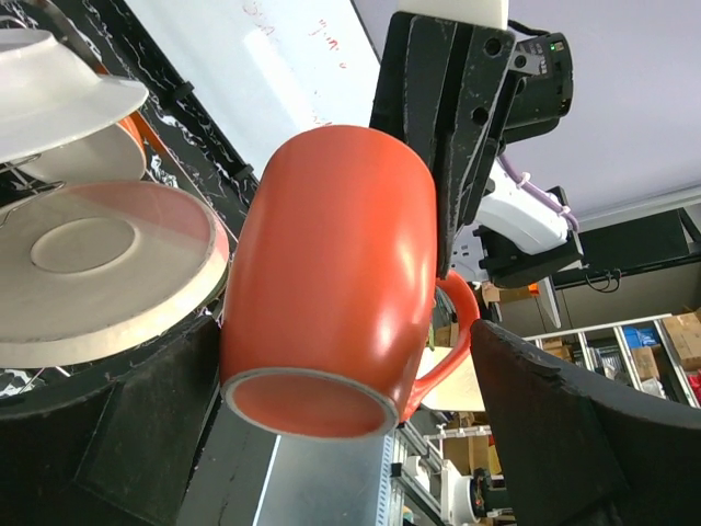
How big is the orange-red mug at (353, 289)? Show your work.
Physical span ≈ 11.4 cm
Endpoints: (336, 438), (373, 130)
Span in pixels = sqrt((373 - 336)^2 + (438 - 130)^2) = 310 px
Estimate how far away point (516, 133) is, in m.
0.323
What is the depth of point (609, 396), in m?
0.079
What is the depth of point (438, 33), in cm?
20.1
